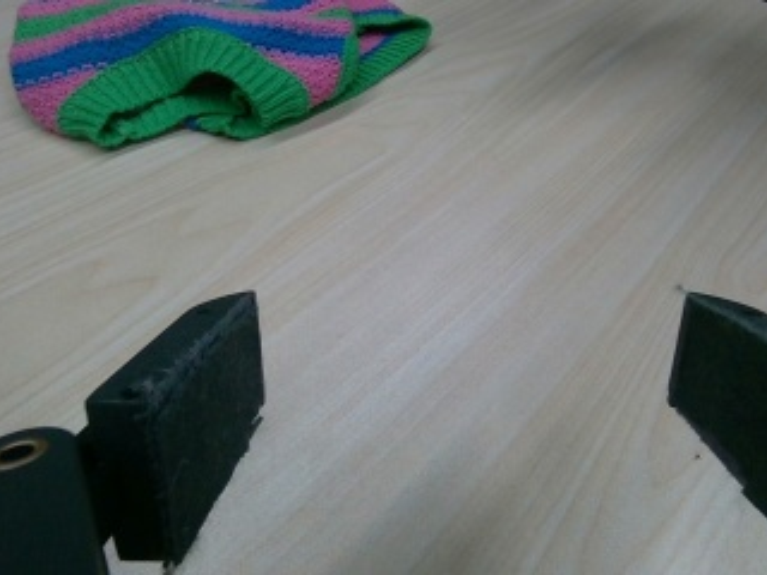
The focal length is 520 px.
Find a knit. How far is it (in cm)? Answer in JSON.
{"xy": [135, 68], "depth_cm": 23.4}
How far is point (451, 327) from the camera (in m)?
0.179
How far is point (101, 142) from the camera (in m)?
0.225
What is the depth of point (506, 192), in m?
0.226
